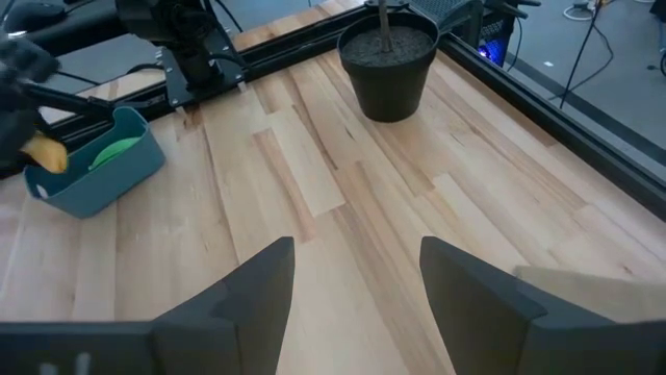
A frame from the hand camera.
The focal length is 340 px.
> If the image were mistakenly rotated a full 360 degrees, which side of centre would the banana near (47, 154) land on, left or right?
left
> Which thirds line would the banana near (47, 154) have to cross the centre of the frame to reach: right or left?
right
> On which side should I place a label so it sits over the tub near (99, 182), right or left?
left
> Someone facing the camera is told to glance toward the tub near (99, 182). With 12 o'clock straight ahead, should they glance nearer 3 o'clock or 9 o'clock?
3 o'clock
